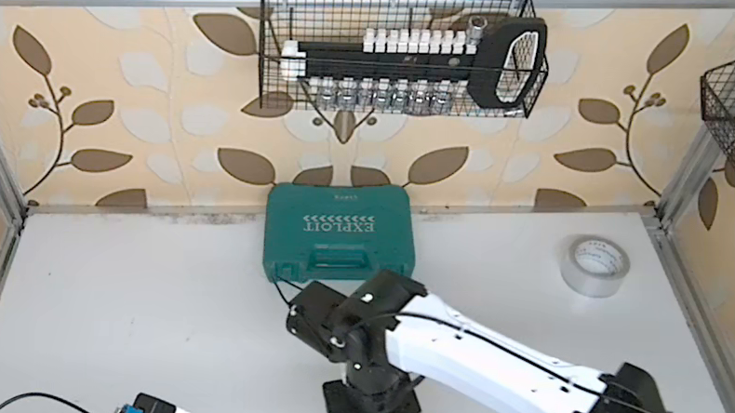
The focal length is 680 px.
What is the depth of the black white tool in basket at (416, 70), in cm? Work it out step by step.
Physical span ≈ 11.2 cm
Endpoints: (414, 28), (417, 113)
Span in the image = √((417 - 414)² + (113 - 28)²) = 85 px
Depth = focal length × physical span / span in the image = 680 × 11.2 / 85 = 89.6 cm
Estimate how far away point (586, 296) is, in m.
1.12
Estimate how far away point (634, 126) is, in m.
1.12
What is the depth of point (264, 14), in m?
0.95
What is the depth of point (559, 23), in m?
0.98
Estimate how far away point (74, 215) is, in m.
1.23
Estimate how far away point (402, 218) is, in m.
1.18
